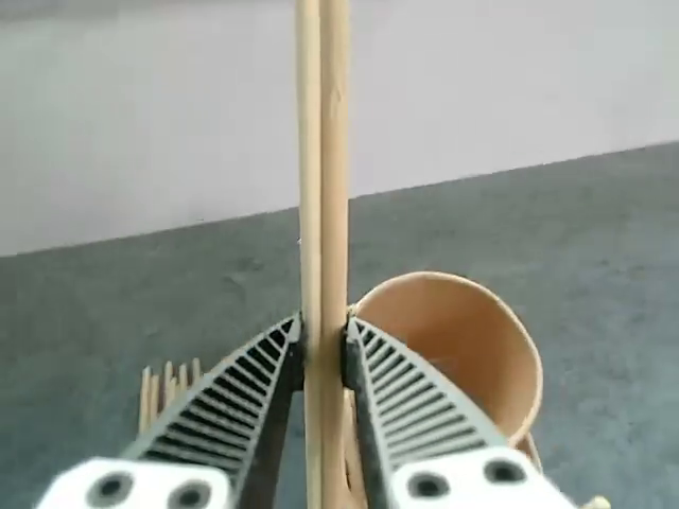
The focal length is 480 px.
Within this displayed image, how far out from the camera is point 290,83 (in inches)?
17.50

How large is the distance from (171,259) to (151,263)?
1.9 cm

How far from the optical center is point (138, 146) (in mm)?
451

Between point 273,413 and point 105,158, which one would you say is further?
point 105,158

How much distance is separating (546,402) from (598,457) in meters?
0.049

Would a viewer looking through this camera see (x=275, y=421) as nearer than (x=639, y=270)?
Yes

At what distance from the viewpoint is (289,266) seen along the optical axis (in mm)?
471

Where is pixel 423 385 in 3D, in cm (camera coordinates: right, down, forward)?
(1.9, 2.8, 9.9)

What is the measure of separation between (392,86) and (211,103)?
0.574 feet

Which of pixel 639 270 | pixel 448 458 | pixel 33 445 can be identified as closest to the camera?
pixel 448 458

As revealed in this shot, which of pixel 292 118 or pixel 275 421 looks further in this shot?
pixel 292 118

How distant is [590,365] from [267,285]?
28.5 cm

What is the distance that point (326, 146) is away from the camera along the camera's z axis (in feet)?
0.376

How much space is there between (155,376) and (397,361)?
0.324 meters

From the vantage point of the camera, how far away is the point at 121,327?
1.364 feet

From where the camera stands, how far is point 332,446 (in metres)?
0.141

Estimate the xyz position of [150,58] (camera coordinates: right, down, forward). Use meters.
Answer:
(-0.147, -0.155, 0.397)

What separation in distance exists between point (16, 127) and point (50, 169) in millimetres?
45

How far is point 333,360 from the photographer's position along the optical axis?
13.2cm

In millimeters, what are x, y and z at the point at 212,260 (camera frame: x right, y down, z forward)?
(-114, 11, 470)

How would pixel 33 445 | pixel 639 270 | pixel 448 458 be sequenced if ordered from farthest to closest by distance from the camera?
1. pixel 639 270
2. pixel 33 445
3. pixel 448 458

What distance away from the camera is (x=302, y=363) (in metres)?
0.130

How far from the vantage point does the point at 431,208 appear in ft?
1.691
